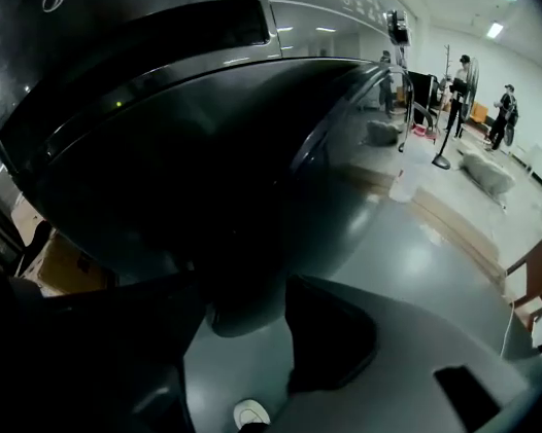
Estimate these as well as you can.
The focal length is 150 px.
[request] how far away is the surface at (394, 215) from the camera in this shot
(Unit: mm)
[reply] It's roughly 861 millimeters from the lens.
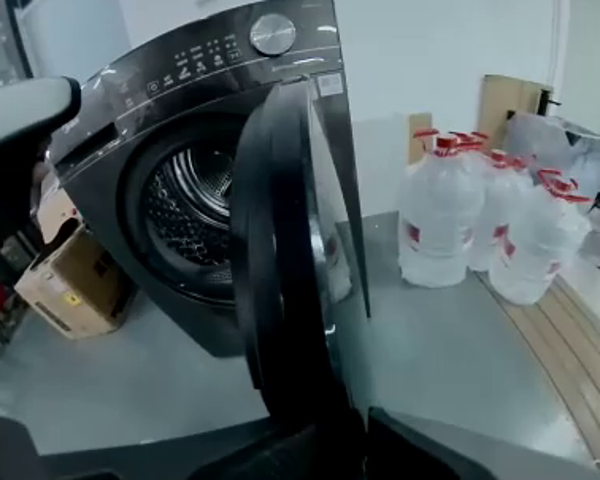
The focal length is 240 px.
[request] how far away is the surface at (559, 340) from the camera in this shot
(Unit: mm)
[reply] It's roughly 521 millimeters from the lens.
